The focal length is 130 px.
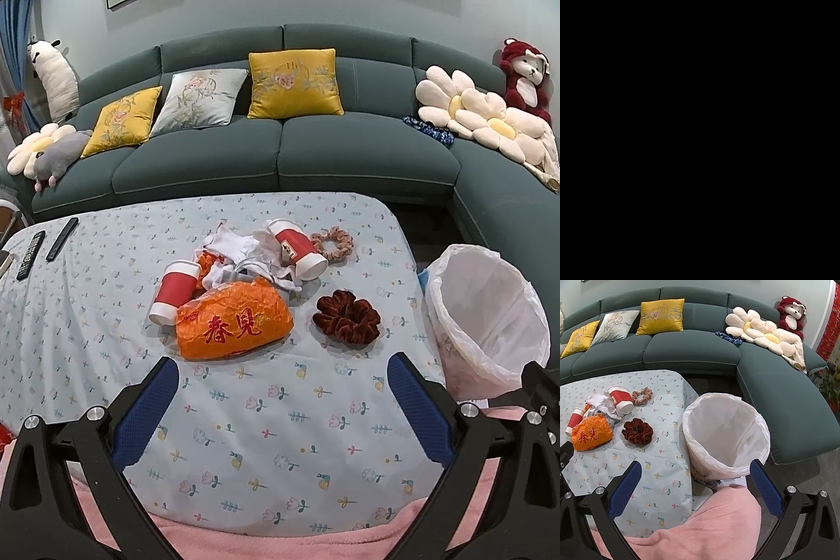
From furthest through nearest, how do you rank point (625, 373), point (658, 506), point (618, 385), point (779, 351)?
point (779, 351) → point (625, 373) → point (618, 385) → point (658, 506)

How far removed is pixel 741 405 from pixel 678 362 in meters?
0.608

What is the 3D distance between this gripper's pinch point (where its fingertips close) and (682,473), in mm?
183

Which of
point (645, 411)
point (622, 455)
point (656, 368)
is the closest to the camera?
point (622, 455)

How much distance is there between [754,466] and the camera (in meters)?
0.100

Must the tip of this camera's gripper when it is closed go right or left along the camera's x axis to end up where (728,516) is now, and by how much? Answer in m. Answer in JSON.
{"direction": "right", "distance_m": 0.055}

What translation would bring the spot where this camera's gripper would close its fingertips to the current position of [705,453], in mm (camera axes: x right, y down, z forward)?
(14, 33, 161)

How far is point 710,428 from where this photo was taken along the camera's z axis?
518 mm

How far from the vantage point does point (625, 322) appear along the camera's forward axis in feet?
2.701

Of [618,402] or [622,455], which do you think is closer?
[622,455]

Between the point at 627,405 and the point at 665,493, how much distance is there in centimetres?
25.5

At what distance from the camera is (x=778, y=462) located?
0.479 m

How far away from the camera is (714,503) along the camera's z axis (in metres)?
0.229

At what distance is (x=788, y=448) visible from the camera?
469mm

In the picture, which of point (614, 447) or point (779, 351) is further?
point (779, 351)

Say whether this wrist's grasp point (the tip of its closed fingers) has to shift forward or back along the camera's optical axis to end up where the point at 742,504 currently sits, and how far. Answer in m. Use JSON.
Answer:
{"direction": "forward", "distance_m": 0.089}

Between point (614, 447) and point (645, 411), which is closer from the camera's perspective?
point (614, 447)

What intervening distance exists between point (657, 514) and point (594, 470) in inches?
7.96

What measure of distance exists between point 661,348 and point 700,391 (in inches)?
19.23

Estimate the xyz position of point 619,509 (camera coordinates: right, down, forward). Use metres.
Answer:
(-0.052, 0.058, 0.061)

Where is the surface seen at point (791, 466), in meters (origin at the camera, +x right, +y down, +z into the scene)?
(0.704, 0.347, 0.807)

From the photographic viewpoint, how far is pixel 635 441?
0.973ft

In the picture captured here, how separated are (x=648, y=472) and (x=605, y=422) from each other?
17.8cm

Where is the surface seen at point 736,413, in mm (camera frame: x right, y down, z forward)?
(130, -23, 458)

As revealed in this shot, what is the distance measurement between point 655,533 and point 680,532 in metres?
0.054

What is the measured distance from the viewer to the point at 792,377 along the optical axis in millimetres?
736

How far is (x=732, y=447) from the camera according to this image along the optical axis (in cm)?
51.2
